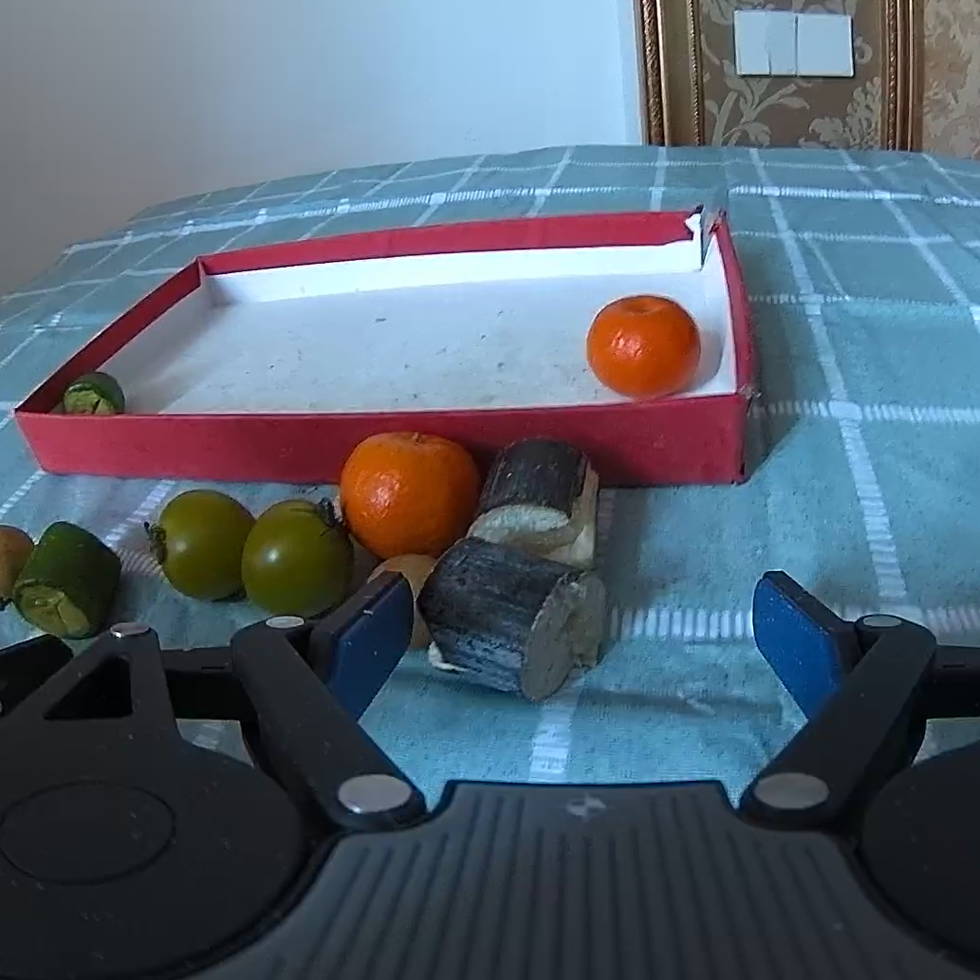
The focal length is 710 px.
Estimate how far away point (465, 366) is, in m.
0.31
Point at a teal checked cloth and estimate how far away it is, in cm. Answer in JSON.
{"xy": [970, 447], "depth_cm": 23.5}
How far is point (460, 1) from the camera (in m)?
0.81
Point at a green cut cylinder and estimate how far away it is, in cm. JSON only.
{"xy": [65, 581], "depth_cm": 17.2}
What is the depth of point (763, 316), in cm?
33.5
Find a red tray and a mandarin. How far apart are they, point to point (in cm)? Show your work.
Red tray: at (306, 449), depth ≈ 23.2 cm
Mandarin: at (643, 344), depth ≈ 26.0 cm
Offset in the image plane ≈ 12.3 cm
Depth offset = 26.0 - 23.2 = 2.8 cm
Total distance = √(offset in the image plane² + depth offset²) = √(12.3² + 2.8²) = 12.6 cm
